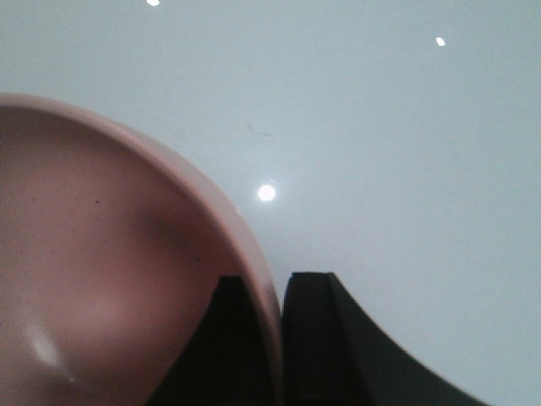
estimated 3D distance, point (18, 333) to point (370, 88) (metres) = 0.397
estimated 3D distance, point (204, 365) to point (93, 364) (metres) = 0.099
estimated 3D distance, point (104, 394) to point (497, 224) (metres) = 0.333
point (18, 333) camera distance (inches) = 6.0
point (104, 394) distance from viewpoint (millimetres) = 153
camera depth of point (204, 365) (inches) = 3.0
